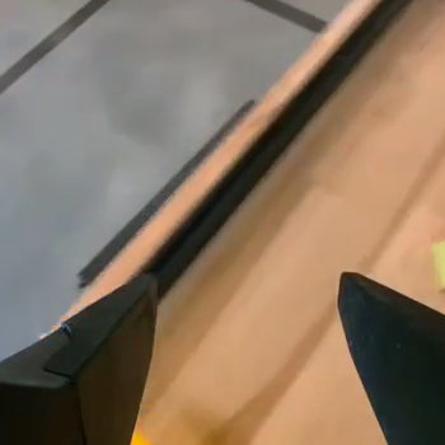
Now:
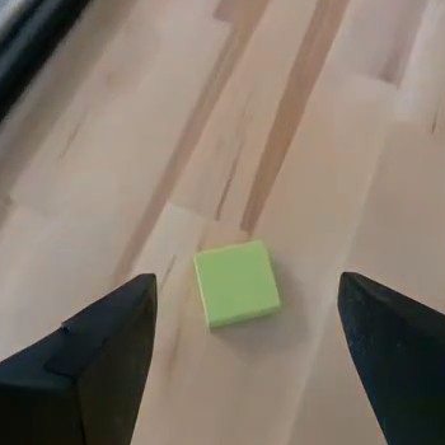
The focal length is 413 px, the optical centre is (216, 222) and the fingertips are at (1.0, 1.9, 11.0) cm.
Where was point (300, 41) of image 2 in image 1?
out of view
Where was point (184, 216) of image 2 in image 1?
[427, 215]
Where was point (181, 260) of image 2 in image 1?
[423, 243]
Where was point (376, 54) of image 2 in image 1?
out of view
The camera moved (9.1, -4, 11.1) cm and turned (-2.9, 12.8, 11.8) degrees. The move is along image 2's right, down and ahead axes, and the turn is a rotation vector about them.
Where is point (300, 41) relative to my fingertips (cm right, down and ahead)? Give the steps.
Same point in image 1: out of view, so can't triangulate
Depth: about 24.1 cm
Right of the camera = (x - centre x) * depth / focal length = (300 - 216) * 24.1 / 413 = 4.9 cm
Down from the camera = (y - centre y) * depth / focal length = (41 - 222) * 24.1 / 413 = -10.6 cm
From the fingertips = (right, down, depth) - fingertips = (4.9, -10.6, 24.1) - (1.0, 1.9, 11.0) = (3.9, -12.5, 13.1) cm
Between the fingers? no
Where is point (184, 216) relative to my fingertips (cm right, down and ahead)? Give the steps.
Same point in image 1: (427, 215)
Lens distortion: small
Without the rotation = (427, 215) rotated by (2.9, -12.8, -11.8) degrees = (315, 165)
Parallax in x = 315 - 184 = 131 px
Pixels from centre = 315 - 216 = 99 px
Depth = (focal length * move right - pixels from centre * move ahead) / parallax = (413 * 9.1 - 99 * 11.1) / 131 = (3758.3 - 1098.9) / 131 = 2659.4 / 131 = 20.3 cm
Right of the camera = (x - centre x) * depth / focal length = (184 - 216) * 20.3 / 413 = -1.6 cm
Down from the camera = (y - centre y) * depth / focal length = (216 - 222) * 20.3 / 413 = -0.3 cm
From the fingertips = (right, down, depth) - fingertips = (-1.6, -0.3, 20.3) - (1.0, 1.9, 11.0) = (-2.6, -2.2, 9.3) cm
Between the fingers? no
